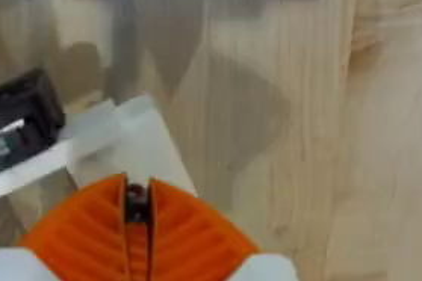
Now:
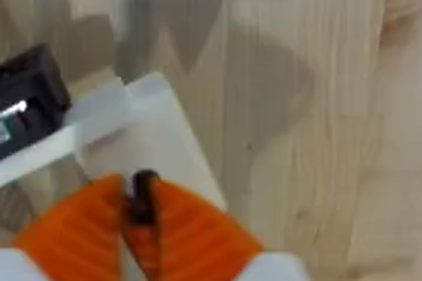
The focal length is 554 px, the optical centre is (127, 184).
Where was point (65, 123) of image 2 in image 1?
[61, 138]
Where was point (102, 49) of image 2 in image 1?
[90, 74]
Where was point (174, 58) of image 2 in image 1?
[158, 83]
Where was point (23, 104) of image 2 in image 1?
[21, 122]
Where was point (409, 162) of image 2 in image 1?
[378, 180]
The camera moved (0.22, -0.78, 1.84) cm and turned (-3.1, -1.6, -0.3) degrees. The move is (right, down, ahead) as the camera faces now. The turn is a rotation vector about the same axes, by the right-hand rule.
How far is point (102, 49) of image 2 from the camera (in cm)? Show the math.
Same point in image 1: (90, 74)
Lens distortion: small
Without the rotation = (90, 74) rotated by (3.1, 1.6, 0.3) degrees = (106, 43)
Disparity in y = 43 − 49 = -6 px, too small to triangulate
Estimated depth ≈ 34.6 cm
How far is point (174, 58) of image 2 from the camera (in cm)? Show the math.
Same point in image 1: (158, 83)
Lens distortion: small
Without the rotation = (158, 83) rotated by (3.1, 1.6, 0.3) degrees = (175, 52)
Disparity in y = 52 − 58 = -6 px, too small to triangulate
Estimated depth ≈ 34.6 cm
